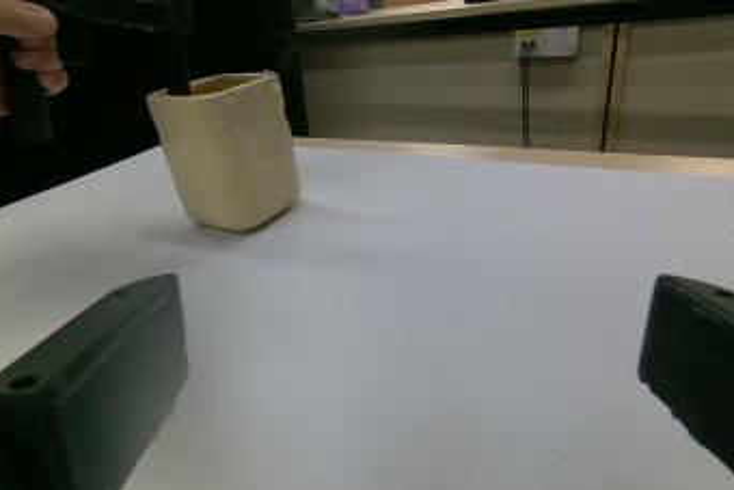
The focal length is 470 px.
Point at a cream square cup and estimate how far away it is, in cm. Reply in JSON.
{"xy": [221, 124], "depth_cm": 32.7}
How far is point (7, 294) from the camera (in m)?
0.338
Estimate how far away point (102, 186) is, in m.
0.536
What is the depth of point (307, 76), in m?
1.705
